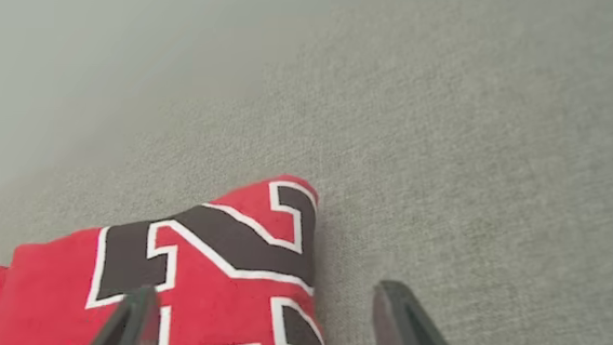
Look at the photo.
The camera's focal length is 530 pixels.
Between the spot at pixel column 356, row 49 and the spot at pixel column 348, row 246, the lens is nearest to the spot at pixel column 348, row 246.
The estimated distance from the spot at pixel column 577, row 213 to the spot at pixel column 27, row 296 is 16 cm.
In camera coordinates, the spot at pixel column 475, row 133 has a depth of 18 cm.
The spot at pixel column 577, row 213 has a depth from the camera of 14 cm.
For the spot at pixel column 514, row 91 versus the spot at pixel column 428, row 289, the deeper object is the spot at pixel column 514, row 91.
